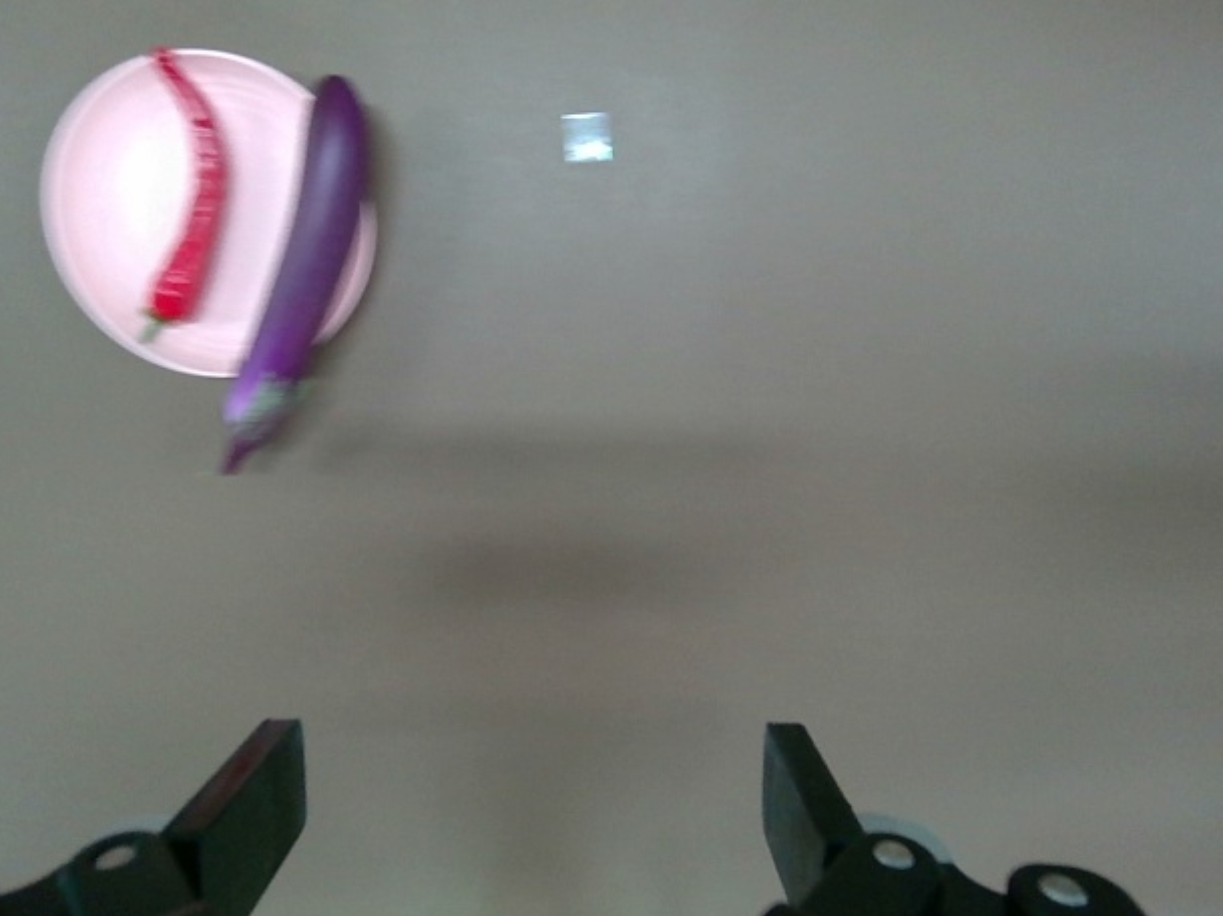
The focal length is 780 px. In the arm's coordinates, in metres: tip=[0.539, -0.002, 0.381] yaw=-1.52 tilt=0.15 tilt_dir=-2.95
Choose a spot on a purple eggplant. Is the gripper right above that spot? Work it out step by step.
Purple eggplant: pixel (262, 400)
Spot straight below the gripper: (559, 400)
Offset right in the image ≈ -0.182 m
Offset up in the image ≈ 0.015 m
Image right, in the arm's axes = (cos(yaw), sin(yaw)) = (cos(-1.52), sin(-1.52)) = (0.051, -0.999)
Image up, in the arm's axes = (-sin(yaw), cos(yaw)) = (0.999, 0.051)
Move = offset right × image right + offset up × image up = -0.182 × (0.051, -0.999) + 0.015 × (0.999, 0.051) = (0.006, 0.183) m
Target = tip + move = (0.539, -0.002) + (0.006, 0.183) = (0.545, 0.181) m
Distance to move = √(0.006² + 0.183²) = 0.183 m
Lined up (within 0.02 m)? 0.183 ≥ 0.02, so no
